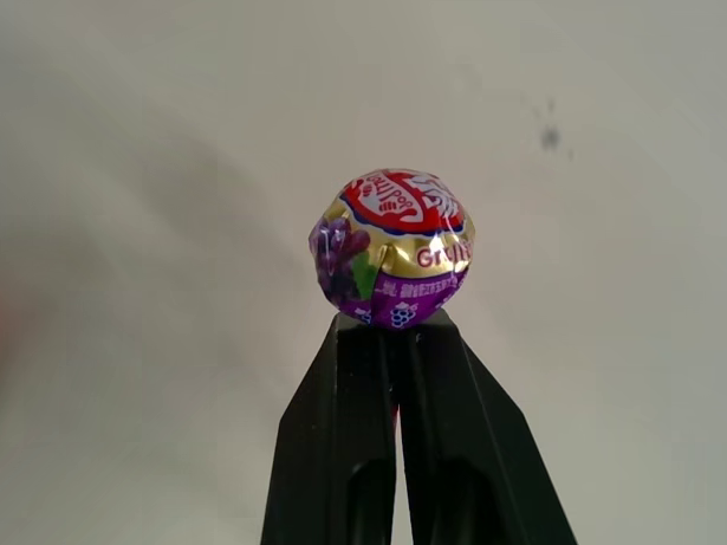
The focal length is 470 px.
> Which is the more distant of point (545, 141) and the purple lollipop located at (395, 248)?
Point (545, 141)
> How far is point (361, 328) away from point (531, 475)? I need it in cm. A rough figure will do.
Approx. 3 centimetres
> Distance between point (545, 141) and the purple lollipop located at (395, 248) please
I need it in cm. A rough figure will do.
Approx. 13 centimetres
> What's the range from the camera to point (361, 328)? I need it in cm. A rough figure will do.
Approx. 8 centimetres
